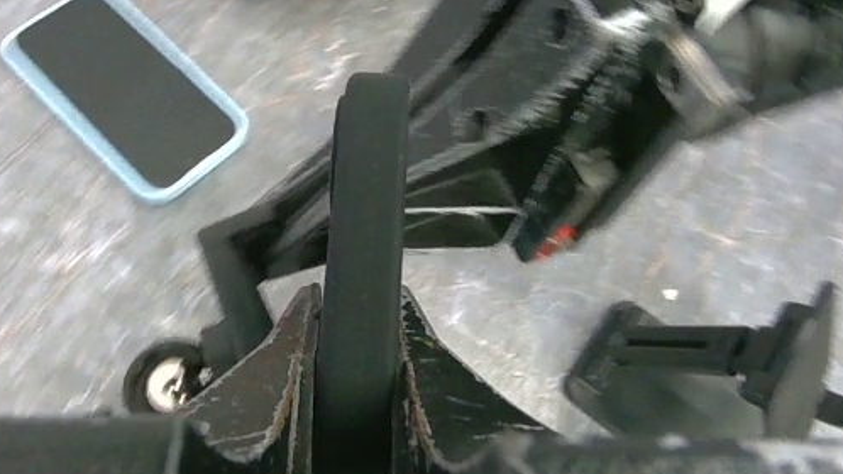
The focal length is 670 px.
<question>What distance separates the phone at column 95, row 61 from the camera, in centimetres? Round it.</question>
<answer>Depth: 41 cm.</answer>
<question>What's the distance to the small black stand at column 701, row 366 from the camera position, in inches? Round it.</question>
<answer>Maybe 12 in.</answer>
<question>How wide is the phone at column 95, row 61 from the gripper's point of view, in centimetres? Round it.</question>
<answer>I'd put it at 8 cm.</answer>
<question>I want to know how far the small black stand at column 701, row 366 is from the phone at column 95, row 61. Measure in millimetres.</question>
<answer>Best guess: 373 mm.</answer>
